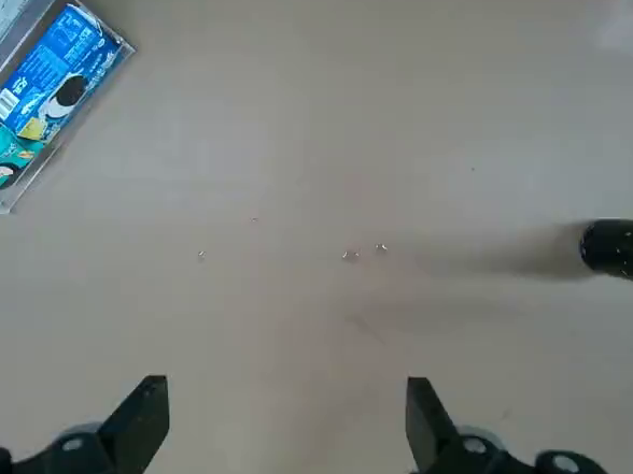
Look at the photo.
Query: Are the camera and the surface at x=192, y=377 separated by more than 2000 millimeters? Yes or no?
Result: No
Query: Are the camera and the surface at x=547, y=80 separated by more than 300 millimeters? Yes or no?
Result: Yes
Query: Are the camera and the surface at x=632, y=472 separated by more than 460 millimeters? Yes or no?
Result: Yes
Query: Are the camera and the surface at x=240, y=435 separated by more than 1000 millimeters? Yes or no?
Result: No
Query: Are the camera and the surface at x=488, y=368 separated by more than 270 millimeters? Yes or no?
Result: Yes
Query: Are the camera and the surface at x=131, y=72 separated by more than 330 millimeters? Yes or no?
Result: Yes
